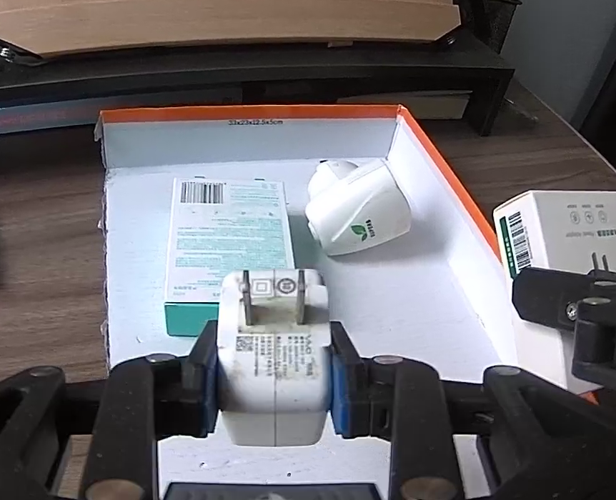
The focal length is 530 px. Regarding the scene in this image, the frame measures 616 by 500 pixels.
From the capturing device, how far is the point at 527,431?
76mm

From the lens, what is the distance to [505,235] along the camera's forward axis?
0.189 metres

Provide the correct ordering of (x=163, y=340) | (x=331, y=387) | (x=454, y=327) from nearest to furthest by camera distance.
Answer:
(x=331, y=387), (x=163, y=340), (x=454, y=327)

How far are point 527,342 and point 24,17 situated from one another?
13.74 inches

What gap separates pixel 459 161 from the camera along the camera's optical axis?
1.473ft

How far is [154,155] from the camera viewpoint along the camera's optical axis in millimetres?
366

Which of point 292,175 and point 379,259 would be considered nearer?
point 379,259

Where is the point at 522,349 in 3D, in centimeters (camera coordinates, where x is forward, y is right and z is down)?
(18.2, 7.8, 3.7)

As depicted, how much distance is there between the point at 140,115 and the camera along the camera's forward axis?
340 millimetres

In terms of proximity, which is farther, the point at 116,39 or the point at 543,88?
the point at 543,88

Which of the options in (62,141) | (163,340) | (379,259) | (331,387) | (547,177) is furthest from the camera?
(547,177)

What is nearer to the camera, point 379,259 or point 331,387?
point 331,387

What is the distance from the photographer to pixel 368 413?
0.104 meters

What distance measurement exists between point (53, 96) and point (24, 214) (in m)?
0.082

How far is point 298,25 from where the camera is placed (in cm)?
37.0

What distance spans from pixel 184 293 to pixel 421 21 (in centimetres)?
30.2

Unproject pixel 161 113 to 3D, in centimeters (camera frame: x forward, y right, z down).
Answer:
(34.5, -9.9, -9.2)

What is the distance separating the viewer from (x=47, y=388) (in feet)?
0.277

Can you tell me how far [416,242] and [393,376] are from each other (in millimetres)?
263

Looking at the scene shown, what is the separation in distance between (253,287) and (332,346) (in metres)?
0.024

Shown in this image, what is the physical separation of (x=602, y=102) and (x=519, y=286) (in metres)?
0.793

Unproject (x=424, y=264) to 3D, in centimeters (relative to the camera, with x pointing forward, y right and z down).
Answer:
(34.8, 7.7, 1.0)

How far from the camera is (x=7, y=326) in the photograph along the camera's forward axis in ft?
0.862
